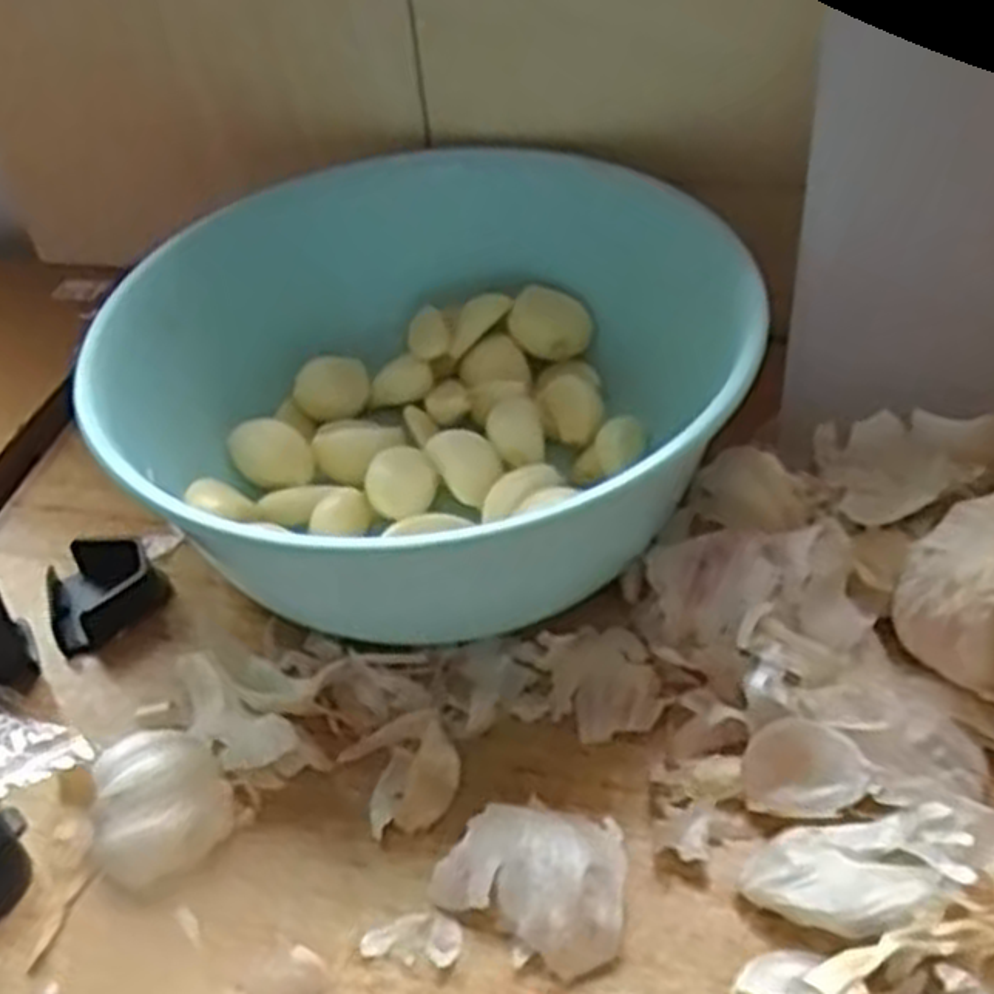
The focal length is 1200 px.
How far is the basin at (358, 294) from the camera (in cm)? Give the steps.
Endpoints: (71, 388), (752, 388)
Real size ≈ 21.6 cm
Size in pixels = 752 - 71 = 681 px
Depth = focal length · real size / size in pixels = 1200 · 21.6 / 681 = 38.1 cm
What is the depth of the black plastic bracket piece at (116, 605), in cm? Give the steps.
Endpoints: (56, 645), (163, 572)
Real size ≈ 4.1 cm
Size in pixels = √((163 - 56)² + (645 - 572)²) = 130 px
Depth = focal length · real size / size in pixels = 1200 · 4.1 / 130 = 37.8 cm
